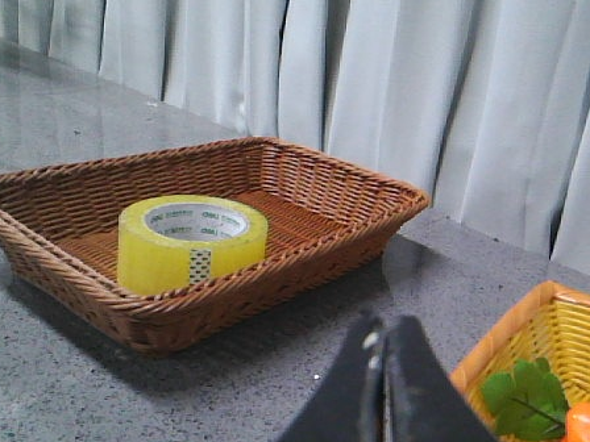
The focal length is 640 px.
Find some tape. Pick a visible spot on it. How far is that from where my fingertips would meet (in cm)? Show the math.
Where the fingertips would meet: at (388, 361), depth ≈ 11.7 cm
Tape: at (175, 255), depth ≈ 44.9 cm
Forward = object depth − fingertip depth = 44.9 − 11.7 = 33.2 cm
Right of the fingertips ≈ -14.5 cm
Down from the fingertips ≈ 1.6 cm
Total distance = √(forward² + right² + down²) = √(33.2² + (-14.5)² + 1.6²) = 36.3 cm
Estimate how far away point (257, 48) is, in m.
0.901
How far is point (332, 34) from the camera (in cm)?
84.4
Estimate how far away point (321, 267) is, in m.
0.524
